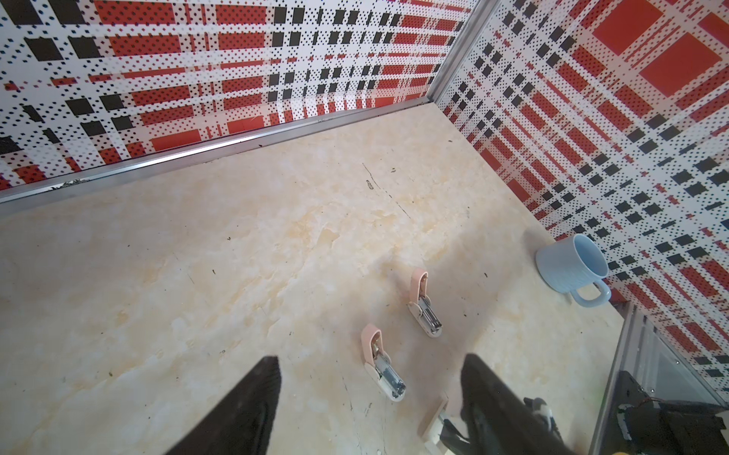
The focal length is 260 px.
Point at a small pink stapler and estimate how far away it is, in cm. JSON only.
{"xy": [378, 364], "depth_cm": 34.1}
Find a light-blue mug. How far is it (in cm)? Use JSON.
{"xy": [570, 261], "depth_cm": 51.3}
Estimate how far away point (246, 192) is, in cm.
41.0
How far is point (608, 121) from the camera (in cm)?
55.3
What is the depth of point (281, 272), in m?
0.37
